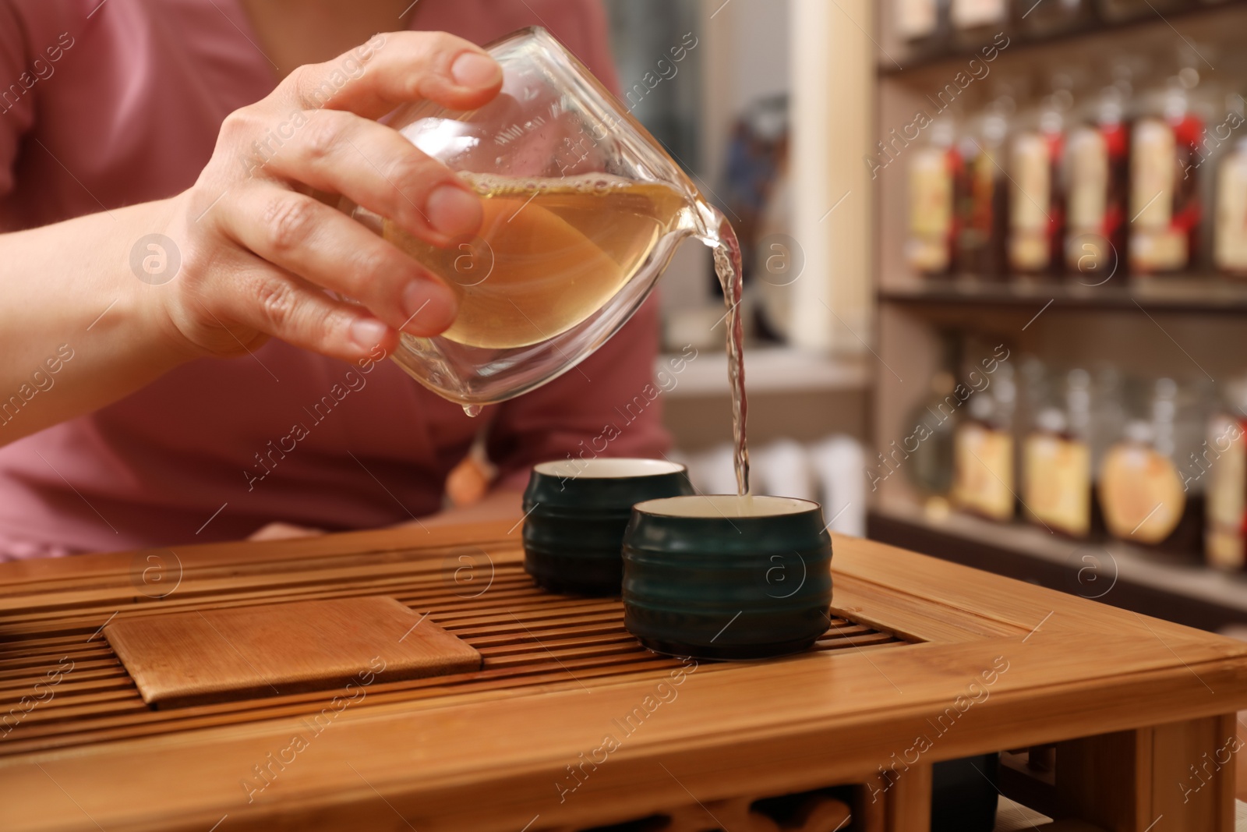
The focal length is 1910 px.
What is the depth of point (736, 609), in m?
0.571
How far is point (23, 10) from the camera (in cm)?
79.6
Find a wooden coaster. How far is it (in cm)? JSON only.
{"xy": [284, 649], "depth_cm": 58.7}
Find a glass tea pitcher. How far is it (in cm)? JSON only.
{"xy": [542, 226], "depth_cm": 58.7}
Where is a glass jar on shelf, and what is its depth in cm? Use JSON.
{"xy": [1166, 178], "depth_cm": 131.6}
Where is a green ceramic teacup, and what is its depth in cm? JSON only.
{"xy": [726, 575], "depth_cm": 57.5}
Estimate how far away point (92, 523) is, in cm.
87.3
